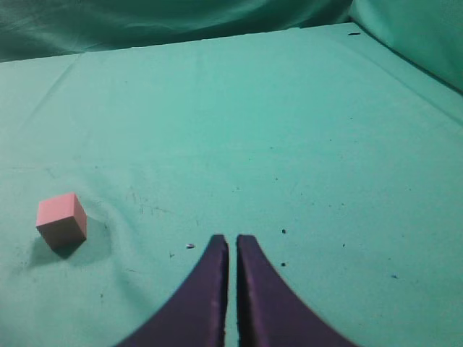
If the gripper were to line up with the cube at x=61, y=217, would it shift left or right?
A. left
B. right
A
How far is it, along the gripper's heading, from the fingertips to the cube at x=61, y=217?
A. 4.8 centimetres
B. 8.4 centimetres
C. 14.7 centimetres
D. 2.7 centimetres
C
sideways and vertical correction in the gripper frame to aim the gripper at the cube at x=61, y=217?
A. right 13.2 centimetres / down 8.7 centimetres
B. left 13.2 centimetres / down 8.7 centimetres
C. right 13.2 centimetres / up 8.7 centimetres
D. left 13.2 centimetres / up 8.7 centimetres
B
